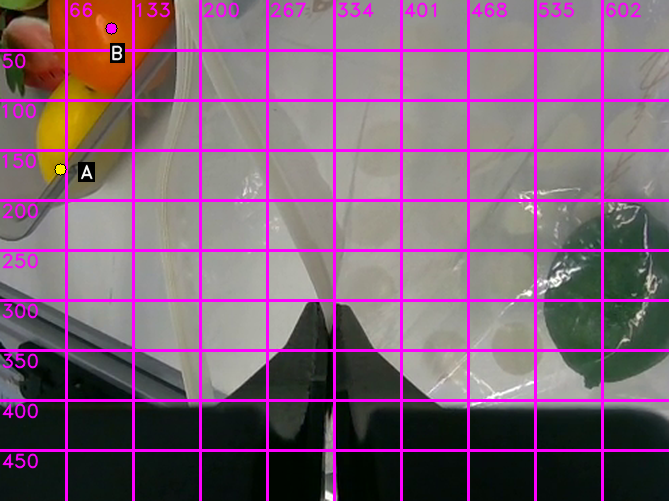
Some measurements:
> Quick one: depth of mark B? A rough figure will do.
Approximately 300 mm.
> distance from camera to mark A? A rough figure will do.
Approximately 383 mm.
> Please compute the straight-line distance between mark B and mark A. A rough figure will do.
Approximately 129 mm.
